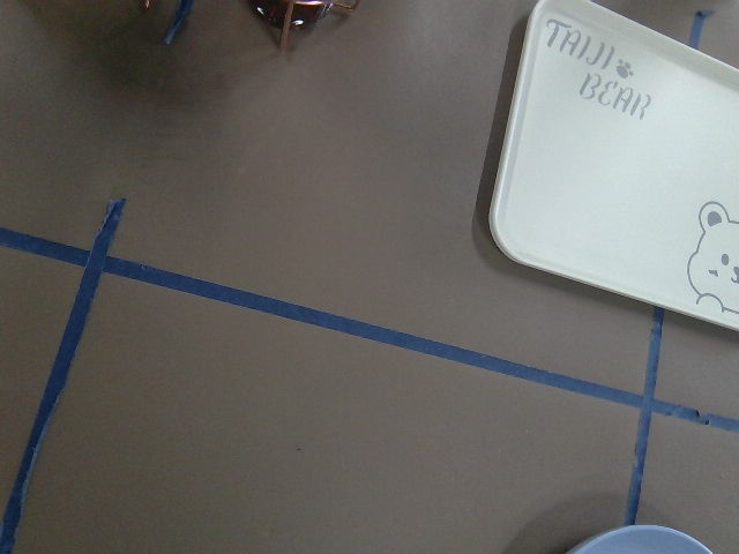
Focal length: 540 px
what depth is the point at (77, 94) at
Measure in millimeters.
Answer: 327 mm from the camera.
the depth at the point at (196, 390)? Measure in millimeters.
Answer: The camera is 326 mm from the point at (196, 390).
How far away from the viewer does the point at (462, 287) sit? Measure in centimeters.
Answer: Around 37.9 cm.
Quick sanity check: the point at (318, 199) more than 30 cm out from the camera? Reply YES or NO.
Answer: YES
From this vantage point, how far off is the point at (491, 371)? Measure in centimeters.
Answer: It's about 37.8 cm away.
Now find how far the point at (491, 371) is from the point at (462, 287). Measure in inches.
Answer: ~2.4 in
